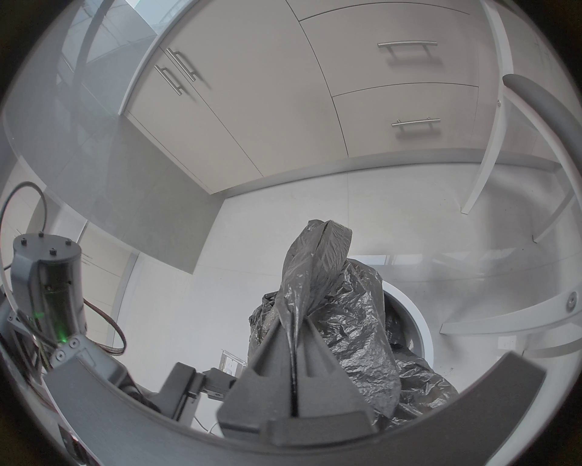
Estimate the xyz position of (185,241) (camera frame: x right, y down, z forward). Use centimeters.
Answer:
(-55.0, 4.6, 72.6)

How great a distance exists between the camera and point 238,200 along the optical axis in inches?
35.30

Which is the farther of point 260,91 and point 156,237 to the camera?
point 156,237

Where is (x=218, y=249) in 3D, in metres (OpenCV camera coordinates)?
(-0.369, 0.088, 0.751)

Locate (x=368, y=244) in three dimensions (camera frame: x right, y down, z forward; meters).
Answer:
(0.239, 0.035, 0.452)

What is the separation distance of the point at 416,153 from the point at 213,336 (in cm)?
101.7

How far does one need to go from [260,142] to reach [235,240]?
1.469 ft

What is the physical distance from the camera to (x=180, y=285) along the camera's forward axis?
0.734m

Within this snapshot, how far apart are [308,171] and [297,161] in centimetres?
11.3

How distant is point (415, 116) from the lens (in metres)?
0.300

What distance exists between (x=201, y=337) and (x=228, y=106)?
863 mm

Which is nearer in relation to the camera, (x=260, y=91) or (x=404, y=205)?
(x=260, y=91)

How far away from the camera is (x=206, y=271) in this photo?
0.704 m

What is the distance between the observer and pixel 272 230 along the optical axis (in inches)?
25.84

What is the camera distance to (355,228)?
49.8cm

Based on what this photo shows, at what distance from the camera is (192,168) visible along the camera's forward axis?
681 millimetres

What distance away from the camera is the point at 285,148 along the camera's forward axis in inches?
20.79

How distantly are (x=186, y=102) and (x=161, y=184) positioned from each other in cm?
40.7

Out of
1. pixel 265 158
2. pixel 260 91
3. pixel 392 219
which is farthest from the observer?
pixel 265 158

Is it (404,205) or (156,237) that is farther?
(156,237)

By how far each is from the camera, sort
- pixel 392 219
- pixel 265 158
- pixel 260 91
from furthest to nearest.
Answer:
1. pixel 265 158
2. pixel 392 219
3. pixel 260 91

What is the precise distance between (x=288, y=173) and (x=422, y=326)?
2.324 feet

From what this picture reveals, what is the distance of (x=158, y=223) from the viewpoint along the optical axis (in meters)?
0.599
